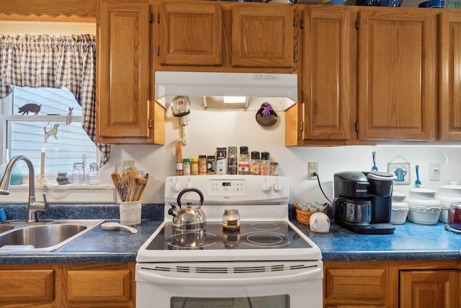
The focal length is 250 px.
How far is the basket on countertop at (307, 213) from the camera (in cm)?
159.8
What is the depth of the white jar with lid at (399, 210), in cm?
163.4
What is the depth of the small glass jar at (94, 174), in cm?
180.9
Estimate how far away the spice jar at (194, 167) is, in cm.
167.7
